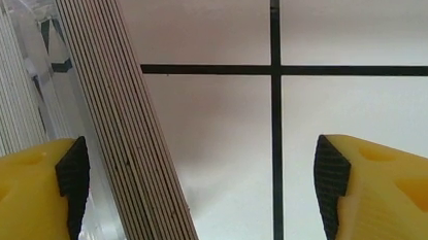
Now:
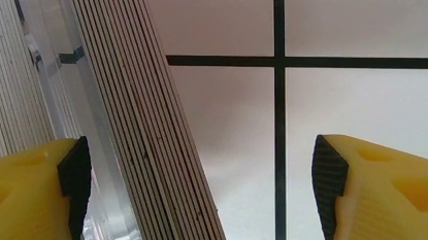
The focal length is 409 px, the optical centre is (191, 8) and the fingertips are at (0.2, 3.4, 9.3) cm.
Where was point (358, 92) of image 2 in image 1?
[355, 98]
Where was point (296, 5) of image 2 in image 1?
[290, 17]
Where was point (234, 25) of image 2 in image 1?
[233, 36]
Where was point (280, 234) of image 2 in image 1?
[277, 234]
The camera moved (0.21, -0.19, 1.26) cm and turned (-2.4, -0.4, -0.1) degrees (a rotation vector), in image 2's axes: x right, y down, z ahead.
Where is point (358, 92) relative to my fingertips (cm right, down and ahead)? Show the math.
Same point in image 1: (355, 98)
Lens distortion: small
Corrected for the turn = (355, 98) rotated by (2.4, 0.4, 0.1) degrees = (357, 81)
Disparity in y = 81 - 92 = -11 px
Pixels from centre = 81 - 8 = 73 px
Depth = (focal length · move down - pixels from centre · move ahead) / disparity = (409 · (-0.19) - 73 · 1.26) / (-11) = (-77.71 - 91.98) / (-11) = -169.69 / (-11) = 15.4 cm
Right of the camera = (x - centre x) · depth / focal length = (358 - 191) · 15.4 / 409 = 6.3 cm
Down from the camera = (y - centre y) · depth / focal length = (92 - 8) · 15.4 / 409 = 3.2 cm
From the fingertips = (right, down, depth) - fingertips = (6.3, 3.2, 15.4) - (0.2, 3.4, 9.3) = (6.1, -0.2, 6.1) cm
Between the fingers? no
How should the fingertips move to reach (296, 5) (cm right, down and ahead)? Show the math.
Same point in image 1: (290, 17)
Lens distortion: small
Corrected for the turn = (290, 17) rotated by (2.4, 0.4, 0.1) degrees = (293, 0)
Disparity in y = 0 - 5 = -5 px, too small to triangulate
Depth ≈ 15.2 cm
Right of the camera = (x - centre x) · depth / focal length = (296 - 191) · 15.2 / 409 = 3.9 cm
Down from the camera = (y - centre y) · depth / focal length = (5 - 8) · 15.2 / 409 = -0.1 cm
From the fingertips = (right, down, depth) - fingertips = (3.9, -0.1, 15.2) - (0.2, 3.4, 9.3) = (3.7, -3.5, 5.9) cm
Between the fingers? no
